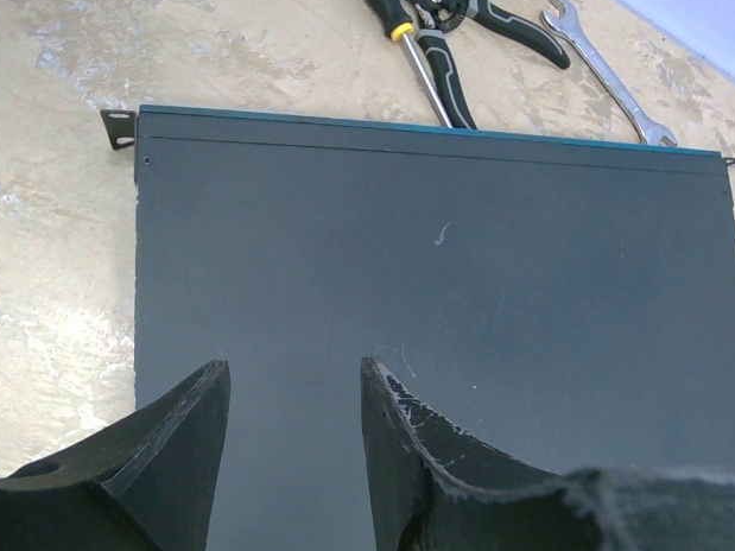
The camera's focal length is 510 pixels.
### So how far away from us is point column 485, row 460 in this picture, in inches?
3.0in

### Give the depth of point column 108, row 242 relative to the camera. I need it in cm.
30.3cm

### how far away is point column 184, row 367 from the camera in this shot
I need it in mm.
267mm

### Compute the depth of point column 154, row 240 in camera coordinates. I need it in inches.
10.7in

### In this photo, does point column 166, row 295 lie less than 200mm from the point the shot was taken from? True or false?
False

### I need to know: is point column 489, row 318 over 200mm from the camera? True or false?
True

